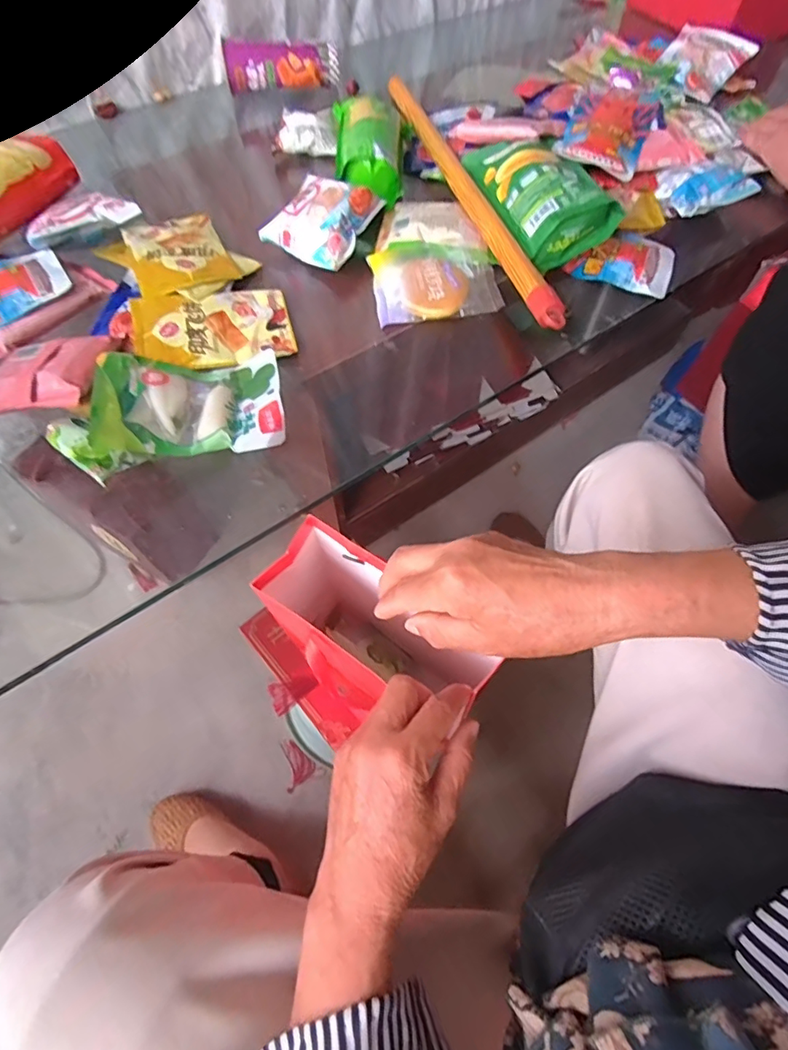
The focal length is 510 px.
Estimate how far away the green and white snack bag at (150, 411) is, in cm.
44.3
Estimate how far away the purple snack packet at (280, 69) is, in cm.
77.2
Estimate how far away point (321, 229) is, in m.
0.555
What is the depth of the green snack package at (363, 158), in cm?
64.3
